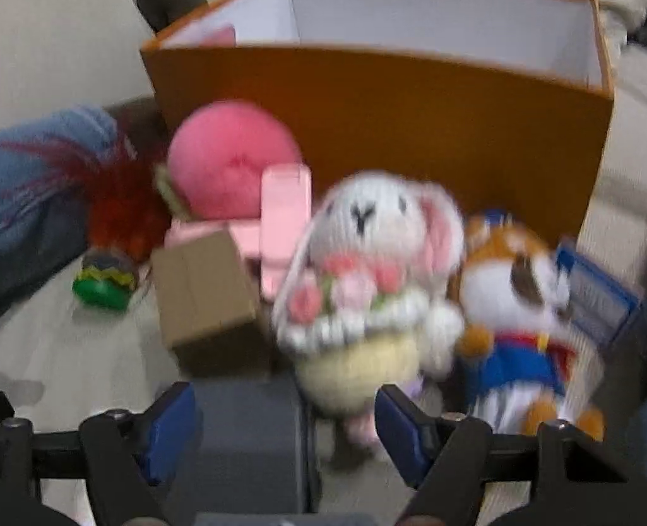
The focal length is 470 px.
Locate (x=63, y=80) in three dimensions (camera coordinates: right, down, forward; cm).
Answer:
(-22.7, -16.4, 34.8)

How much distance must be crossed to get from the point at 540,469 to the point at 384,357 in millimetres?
114

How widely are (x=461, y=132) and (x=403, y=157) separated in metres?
0.041

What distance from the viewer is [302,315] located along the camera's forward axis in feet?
0.628

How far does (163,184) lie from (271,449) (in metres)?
0.192

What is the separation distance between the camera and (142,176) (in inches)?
12.24

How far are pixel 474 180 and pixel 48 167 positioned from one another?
27.9 centimetres

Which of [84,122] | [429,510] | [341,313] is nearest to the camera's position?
[429,510]

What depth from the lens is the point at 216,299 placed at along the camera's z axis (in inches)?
8.58

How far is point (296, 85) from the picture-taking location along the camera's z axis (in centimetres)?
26.1

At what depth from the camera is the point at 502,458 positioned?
3.10 inches

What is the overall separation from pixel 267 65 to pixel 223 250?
0.114 metres

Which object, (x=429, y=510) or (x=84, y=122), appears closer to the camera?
(x=429, y=510)

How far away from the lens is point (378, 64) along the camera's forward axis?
0.229 metres

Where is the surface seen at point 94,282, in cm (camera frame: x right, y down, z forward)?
(-14.9, 1.2, 28.0)

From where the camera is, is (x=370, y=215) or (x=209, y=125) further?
(x=209, y=125)

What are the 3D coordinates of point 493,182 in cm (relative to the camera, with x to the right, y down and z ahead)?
(9.5, -4.5, 24.7)

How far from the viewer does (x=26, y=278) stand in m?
0.311

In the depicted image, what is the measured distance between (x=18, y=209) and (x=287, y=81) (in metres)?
0.197

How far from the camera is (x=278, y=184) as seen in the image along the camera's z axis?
0.278 meters

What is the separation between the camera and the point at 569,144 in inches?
8.21

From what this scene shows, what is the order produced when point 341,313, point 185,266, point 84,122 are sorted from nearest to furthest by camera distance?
point 341,313 < point 185,266 < point 84,122

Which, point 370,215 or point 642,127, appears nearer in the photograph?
point 370,215
